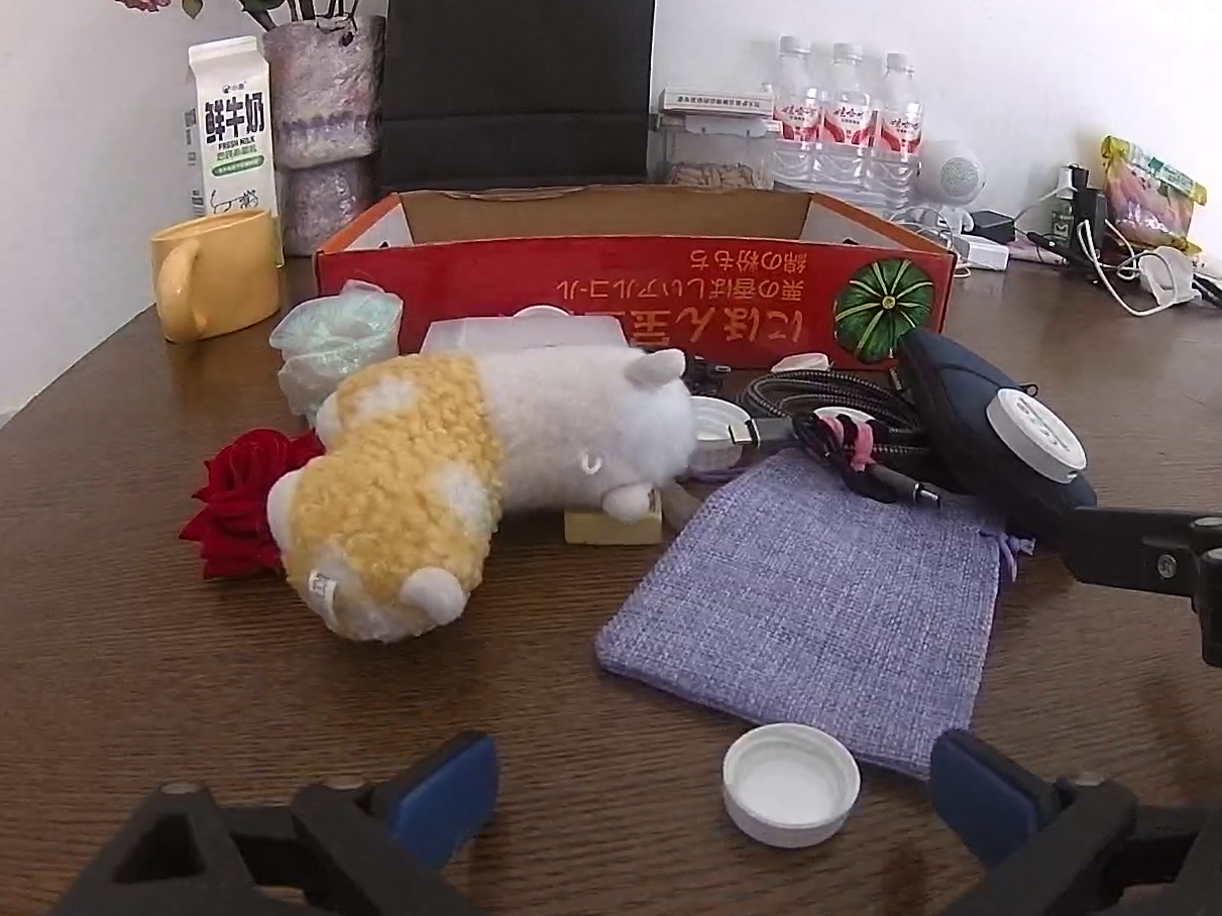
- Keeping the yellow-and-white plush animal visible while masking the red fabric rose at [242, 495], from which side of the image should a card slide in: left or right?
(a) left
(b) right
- (a) left
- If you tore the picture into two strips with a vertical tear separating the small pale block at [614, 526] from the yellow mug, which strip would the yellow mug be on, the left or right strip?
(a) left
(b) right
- (a) left
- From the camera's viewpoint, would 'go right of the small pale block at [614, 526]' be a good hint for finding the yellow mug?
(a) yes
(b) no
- (b) no
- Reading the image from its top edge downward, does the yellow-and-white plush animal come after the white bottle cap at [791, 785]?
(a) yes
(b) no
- (b) no
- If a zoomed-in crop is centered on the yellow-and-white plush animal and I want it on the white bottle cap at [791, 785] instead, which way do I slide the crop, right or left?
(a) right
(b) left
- (a) right
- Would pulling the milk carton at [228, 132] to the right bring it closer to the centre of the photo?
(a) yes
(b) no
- (a) yes
